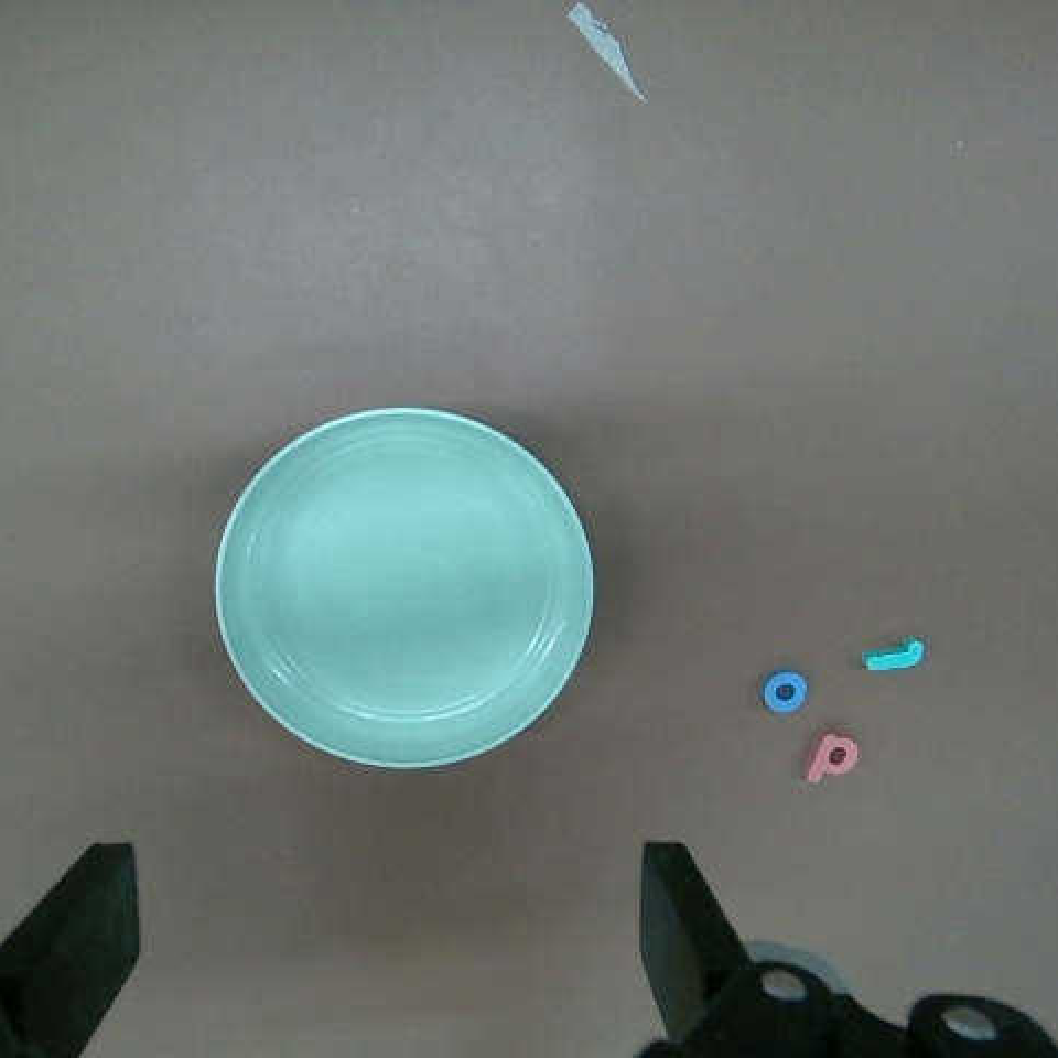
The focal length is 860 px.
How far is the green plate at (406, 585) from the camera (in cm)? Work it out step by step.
Real size ≈ 19.6 cm
Opposite edges: (217, 587), (591, 587)
Size in the image = 591 - 217 = 374 px
Distance from the camera = focal length * real size / size in the image = 860 * 19.6 / 374 = 45.1 cm
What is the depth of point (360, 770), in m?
0.499
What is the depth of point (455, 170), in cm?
41.9
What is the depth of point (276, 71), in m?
0.406
